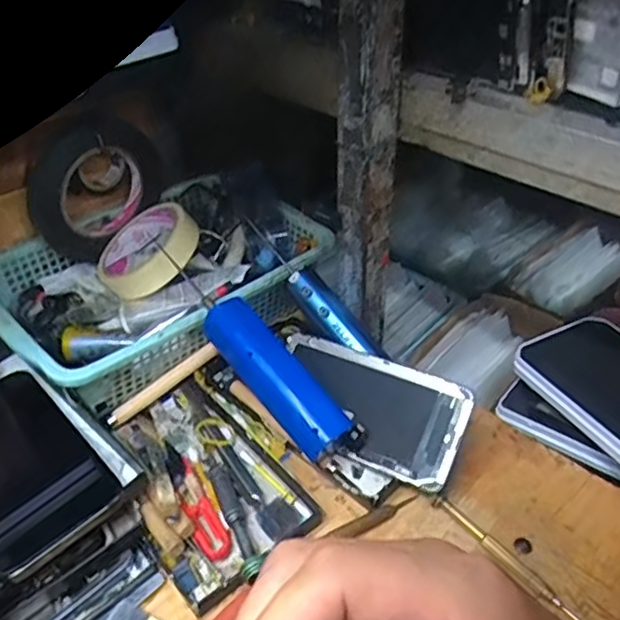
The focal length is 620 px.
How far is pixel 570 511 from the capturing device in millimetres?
412

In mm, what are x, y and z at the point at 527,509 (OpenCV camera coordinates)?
(144, 132, 413)

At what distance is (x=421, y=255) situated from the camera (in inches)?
31.47

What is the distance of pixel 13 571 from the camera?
1.094 feet

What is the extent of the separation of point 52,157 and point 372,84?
0.856ft

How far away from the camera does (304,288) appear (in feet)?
1.598

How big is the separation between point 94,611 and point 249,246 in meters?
0.331

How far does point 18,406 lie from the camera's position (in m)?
0.497

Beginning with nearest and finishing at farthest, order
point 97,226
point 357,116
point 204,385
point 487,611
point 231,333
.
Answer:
point 487,611 < point 357,116 < point 231,333 < point 204,385 < point 97,226

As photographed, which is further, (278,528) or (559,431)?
(559,431)

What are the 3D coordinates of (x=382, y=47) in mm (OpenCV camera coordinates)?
(43, -155, 368)

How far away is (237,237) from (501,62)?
29.9 cm

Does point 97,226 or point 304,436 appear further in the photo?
point 97,226

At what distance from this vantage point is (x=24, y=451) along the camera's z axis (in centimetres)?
50.1

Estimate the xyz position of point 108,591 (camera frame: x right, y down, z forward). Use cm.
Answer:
(-12.1, 16.9, 37.4)

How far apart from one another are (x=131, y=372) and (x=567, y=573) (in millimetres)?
322

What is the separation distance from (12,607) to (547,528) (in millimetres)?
324

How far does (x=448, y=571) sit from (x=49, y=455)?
16.87 inches

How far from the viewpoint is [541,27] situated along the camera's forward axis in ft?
1.106

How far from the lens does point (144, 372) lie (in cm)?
47.2

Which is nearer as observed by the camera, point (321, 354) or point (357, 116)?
point (357, 116)

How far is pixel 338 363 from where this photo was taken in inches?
18.38

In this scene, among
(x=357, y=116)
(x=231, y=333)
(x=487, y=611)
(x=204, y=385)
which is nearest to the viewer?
(x=487, y=611)
